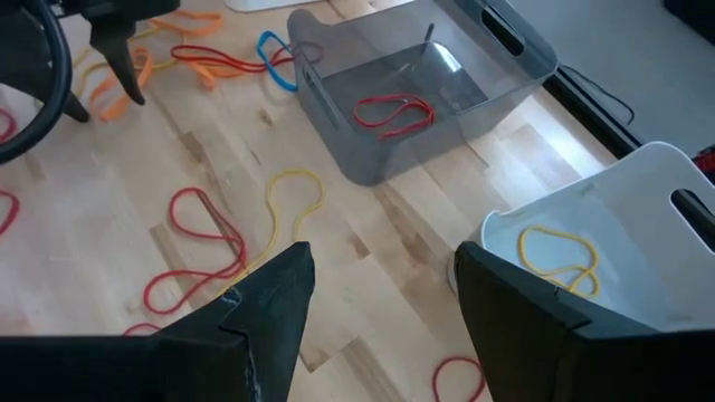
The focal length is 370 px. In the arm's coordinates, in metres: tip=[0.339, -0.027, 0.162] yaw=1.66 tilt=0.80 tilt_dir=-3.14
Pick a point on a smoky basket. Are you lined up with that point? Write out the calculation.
Smoky basket: pixel (425, 101)
Spot straight below the gripper: (347, 322)
Gap right in the picture ≈ 0.073 m
Gap up in the picture ≈ 0.208 m
Picture right, in the arm's axes = (cos(yaw), sin(yaw)) = (cos(1.66), sin(1.66)) = (-0.089, 0.996)
Picture up, in the arm's axes = (-sin(yaw), cos(yaw)) = (-0.996, -0.089)
Move = gap right × picture right + gap up × picture up = 0.073 × (-0.089, 0.996) + 0.208 × (-0.996, -0.089) = (-0.214, 0.054) m
Goal = tip + move = (0.339, -0.027) + (-0.214, 0.054) = (0.125, 0.027) m
Distance to move = √((-0.214)² + 0.054²) = 0.221 m
Lined up (within 0.02 m)? 0.221 ≥ 0.02, so no
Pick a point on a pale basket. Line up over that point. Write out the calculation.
Pale basket: pixel (591, 233)
Spot straight below the gripper: (347, 322)
Gap right in the picture ≈ 0.218 m
Gap up in the picture ≈ 0.079 m
Picture right, in the arm's axes = (cos(yaw), sin(yaw)) = (cos(1.66), sin(1.66)) = (-0.089, 0.996)
Picture up, in the arm's axes = (-sin(yaw), cos(yaw)) = (-0.996, -0.089)
Move = gap right × picture right + gap up × picture up = 0.218 × (-0.089, 0.996) + 0.079 × (-0.996, -0.089) = (-0.098, 0.210) m
Goal = tip + move = (0.339, -0.027) + (-0.098, 0.210) = (0.241, 0.183) m
Distance to move = √((-0.098)² + 0.210²) = 0.232 m
Lined up to begin with (within 0.02 m)? 0.232 ≥ 0.02, so no
